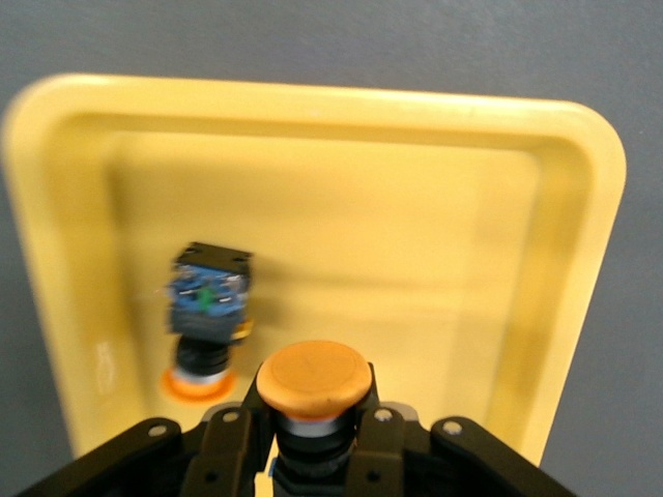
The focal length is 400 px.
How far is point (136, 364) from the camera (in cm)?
23.5
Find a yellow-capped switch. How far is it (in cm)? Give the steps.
Pixel: (314, 378)
Endpoints: (256, 381), (372, 381)
Size in the image = 372 - 256 = 116 px
True size ≈ 3.7 cm
Depth = focal length * true size / size in the image = 400 * 3.7 / 116 = 12.8 cm
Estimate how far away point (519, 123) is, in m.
0.17
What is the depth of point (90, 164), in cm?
18.6
